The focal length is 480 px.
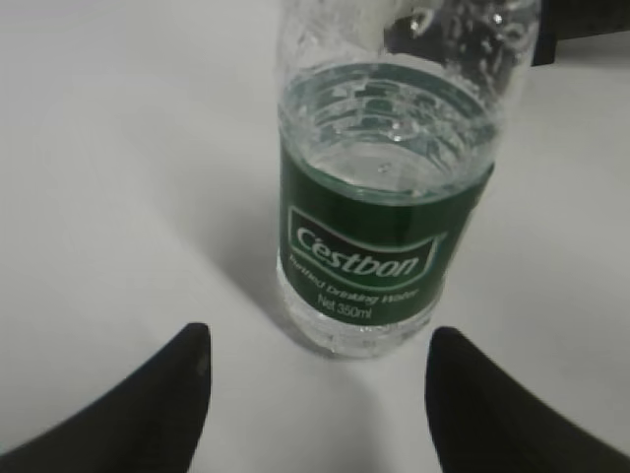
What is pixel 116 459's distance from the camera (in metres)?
0.067

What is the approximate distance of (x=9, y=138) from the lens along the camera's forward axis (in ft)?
0.811

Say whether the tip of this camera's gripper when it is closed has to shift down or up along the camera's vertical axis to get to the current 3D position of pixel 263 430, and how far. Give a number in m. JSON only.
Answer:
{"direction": "down", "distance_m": 0.033}

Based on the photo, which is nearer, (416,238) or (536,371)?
(416,238)

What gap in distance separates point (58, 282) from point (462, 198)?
0.505 ft

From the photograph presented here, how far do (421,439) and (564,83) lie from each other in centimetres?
24.6

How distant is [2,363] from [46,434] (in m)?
0.113

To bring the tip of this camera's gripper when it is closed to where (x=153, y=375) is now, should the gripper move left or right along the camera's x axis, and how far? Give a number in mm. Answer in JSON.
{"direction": "left", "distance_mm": 32}

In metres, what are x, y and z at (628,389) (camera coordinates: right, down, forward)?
(0.106, 0.057, 0.164)

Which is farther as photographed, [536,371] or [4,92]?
[4,92]

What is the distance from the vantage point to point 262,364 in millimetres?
167

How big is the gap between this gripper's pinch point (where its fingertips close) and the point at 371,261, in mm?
25

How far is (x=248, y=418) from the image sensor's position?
0.154 meters

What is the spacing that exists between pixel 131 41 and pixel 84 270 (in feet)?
0.629

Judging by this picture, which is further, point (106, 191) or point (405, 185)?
point (106, 191)

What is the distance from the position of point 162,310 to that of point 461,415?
0.119 metres

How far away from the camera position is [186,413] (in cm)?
10.0

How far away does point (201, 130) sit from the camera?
25.8 cm

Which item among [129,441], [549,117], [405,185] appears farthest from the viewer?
[549,117]

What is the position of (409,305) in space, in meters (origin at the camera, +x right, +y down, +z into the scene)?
(0.028, 0.025, 0.142)

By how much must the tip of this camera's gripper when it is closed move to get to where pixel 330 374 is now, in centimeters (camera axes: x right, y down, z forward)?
(0.3, 2.1, 4.4)

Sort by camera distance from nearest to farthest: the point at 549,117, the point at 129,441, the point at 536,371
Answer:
the point at 129,441 < the point at 536,371 < the point at 549,117

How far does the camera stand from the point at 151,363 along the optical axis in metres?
0.095

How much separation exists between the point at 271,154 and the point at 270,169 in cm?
1.2

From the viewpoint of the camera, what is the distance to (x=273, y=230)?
210 mm

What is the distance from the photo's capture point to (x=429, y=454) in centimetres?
14.8

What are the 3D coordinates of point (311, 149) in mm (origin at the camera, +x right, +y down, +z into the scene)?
(-1, -17, 116)
